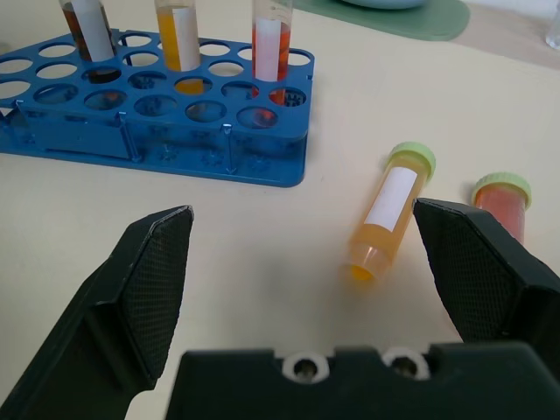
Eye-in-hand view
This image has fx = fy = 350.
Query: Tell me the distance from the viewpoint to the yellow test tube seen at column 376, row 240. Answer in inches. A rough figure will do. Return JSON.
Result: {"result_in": 8}
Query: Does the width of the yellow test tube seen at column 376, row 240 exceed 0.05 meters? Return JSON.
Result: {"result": false}
